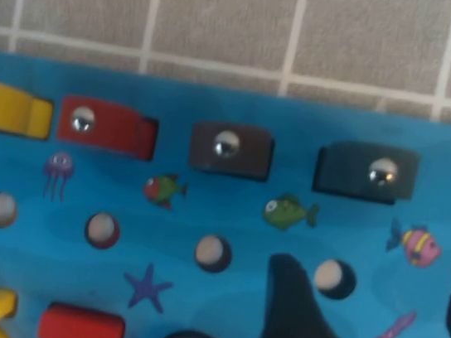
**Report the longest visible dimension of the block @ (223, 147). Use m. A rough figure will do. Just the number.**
0.02

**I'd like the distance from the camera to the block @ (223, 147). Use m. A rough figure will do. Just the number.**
0.13

